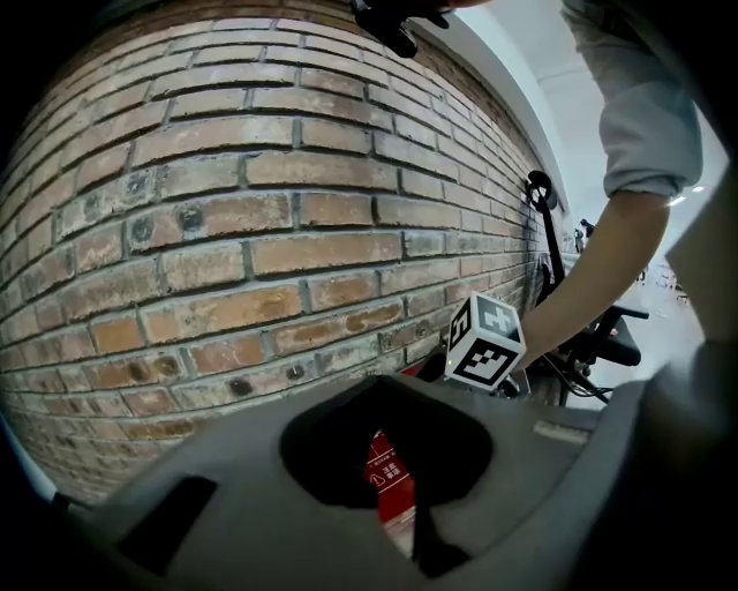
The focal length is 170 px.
Could you estimate how far point [298, 253] is from the camera? Don't use digits.
Twenty-two centimetres.
what depth is point [509, 207] at
Don't use digits.
Fifty-two centimetres.
what is distance between point [338, 219] and point [253, 397]
Don't use digits.
Thirty centimetres.
I want to know how far point [253, 397] is from the camera. Don't use digits.
Twenty-two centimetres.
